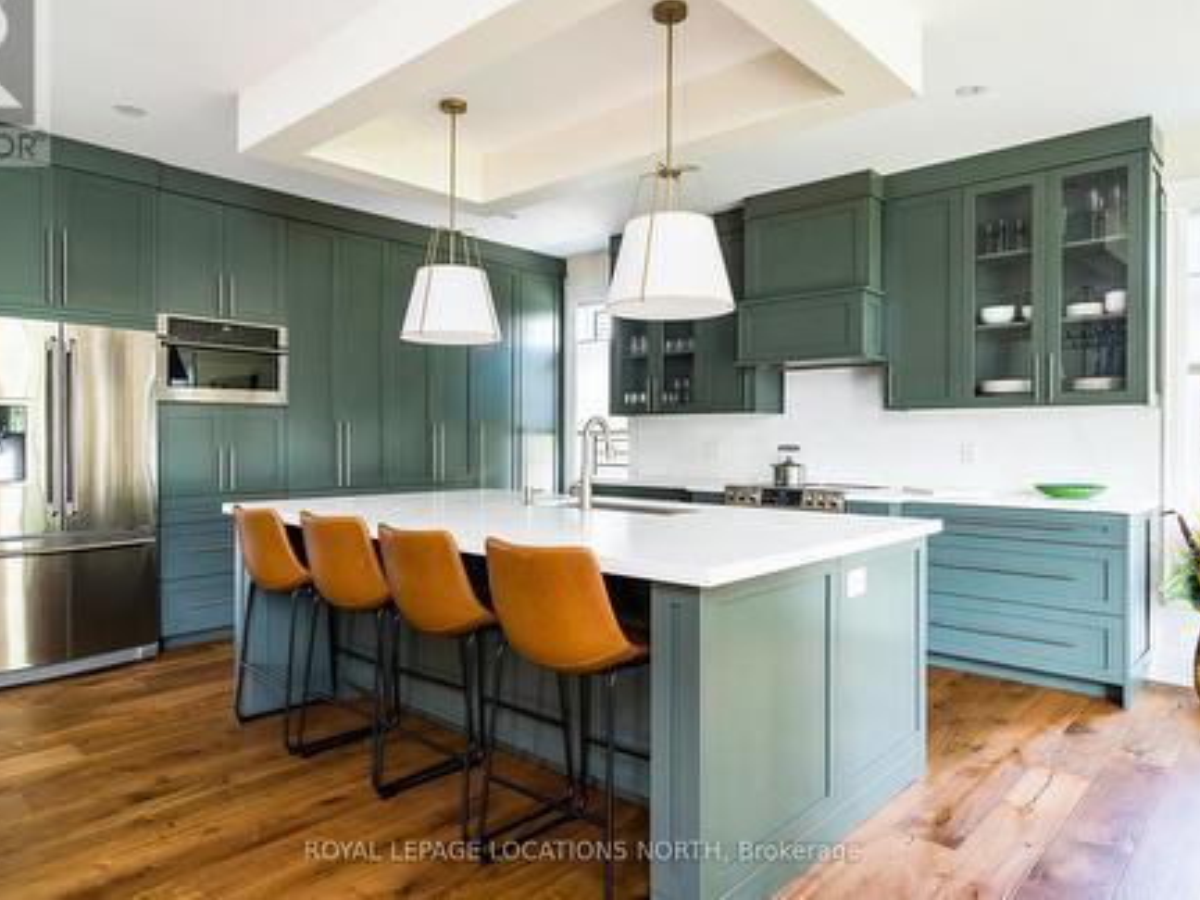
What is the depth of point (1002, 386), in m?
4.152
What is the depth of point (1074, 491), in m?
3.916
